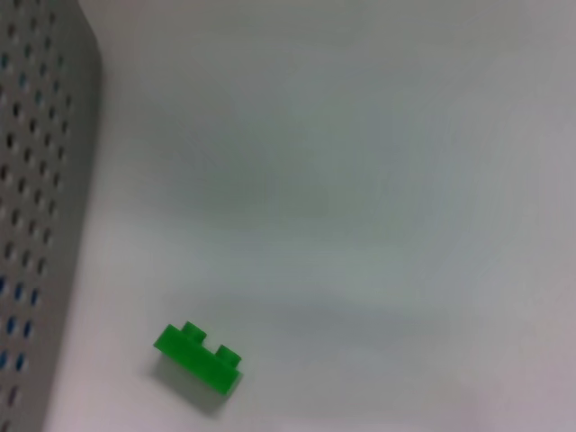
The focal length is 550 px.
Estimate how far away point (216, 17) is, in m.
0.255
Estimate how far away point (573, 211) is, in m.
0.218
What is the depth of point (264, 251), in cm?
21.9
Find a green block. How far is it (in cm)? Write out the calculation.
Position in the image: (176, 344)
Endpoints: (165, 329), (238, 380)
Span in the image = sqrt((238 - 165)**2 + (380 - 329)**2) = 89 px
Real span ~ 3.2 cm
Distance from the camera = focal length * real span / span in the image = 550 * 3.2 / 89 = 19.8 cm
